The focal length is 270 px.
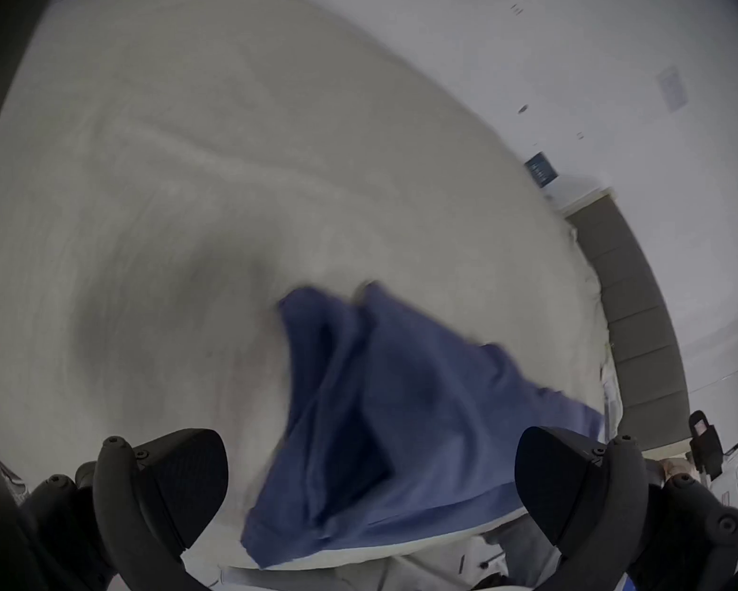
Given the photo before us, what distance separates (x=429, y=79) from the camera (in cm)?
65.8

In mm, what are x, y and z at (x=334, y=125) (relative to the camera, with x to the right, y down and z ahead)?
(-36, -174, 239)

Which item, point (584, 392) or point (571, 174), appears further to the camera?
point (571, 174)

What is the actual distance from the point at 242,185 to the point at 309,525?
0.206 meters

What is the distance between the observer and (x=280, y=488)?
105 mm

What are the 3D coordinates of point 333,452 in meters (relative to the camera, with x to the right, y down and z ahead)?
(-0.019, 0.083, 0.127)

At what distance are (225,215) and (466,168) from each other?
0.400 meters

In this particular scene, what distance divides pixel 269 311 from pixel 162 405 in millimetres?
74

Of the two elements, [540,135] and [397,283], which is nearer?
[397,283]

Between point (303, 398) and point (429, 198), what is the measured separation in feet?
0.802

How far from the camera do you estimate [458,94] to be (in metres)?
0.824

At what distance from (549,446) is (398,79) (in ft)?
2.082

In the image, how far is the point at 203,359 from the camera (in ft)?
0.361

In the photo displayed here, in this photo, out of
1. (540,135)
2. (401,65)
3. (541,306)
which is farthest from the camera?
(540,135)

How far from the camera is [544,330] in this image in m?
0.362

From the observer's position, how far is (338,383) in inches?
5.68

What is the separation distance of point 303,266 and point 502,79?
1130 millimetres

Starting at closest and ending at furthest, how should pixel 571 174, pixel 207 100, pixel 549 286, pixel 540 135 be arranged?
pixel 207 100 → pixel 549 286 → pixel 540 135 → pixel 571 174

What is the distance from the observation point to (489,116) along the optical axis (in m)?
0.871

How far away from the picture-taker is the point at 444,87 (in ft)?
2.651

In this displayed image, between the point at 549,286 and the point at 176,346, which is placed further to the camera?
the point at 549,286

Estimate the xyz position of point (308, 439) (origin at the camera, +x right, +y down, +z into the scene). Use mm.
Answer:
(-32, 74, 123)

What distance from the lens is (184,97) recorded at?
0.488 feet
